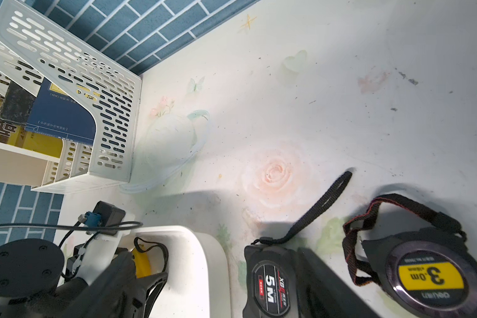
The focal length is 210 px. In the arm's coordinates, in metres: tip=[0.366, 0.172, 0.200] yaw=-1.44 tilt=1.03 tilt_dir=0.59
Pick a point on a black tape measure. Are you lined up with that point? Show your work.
Black tape measure: at (421, 265)
Where the gripper would land if it went straight down: (311, 247)
Gap right in the image ≈ 0.086 m
Gap up in the image ≈ -0.009 m
Image right, in the arm's axes = (cos(yaw), sin(yaw)) = (cos(-1.44), sin(-1.44)) = (0.130, -0.991)
Image up, in the arm's axes = (-sin(yaw), cos(yaw)) = (0.991, 0.130)
Move = gap right · image right + gap up · image up = 0.086 · (0.130, -0.991) + (-0.009) · (0.991, 0.130) = (0.002, -0.086) m
Target = tip + move = (0.366, 0.172) + (0.002, -0.086) = (0.368, 0.086) m
Length of the move = √(0.002² + (-0.086)²) = 0.086 m
Lined up (within 0.02 m)? 0.086 ≥ 0.02, so no
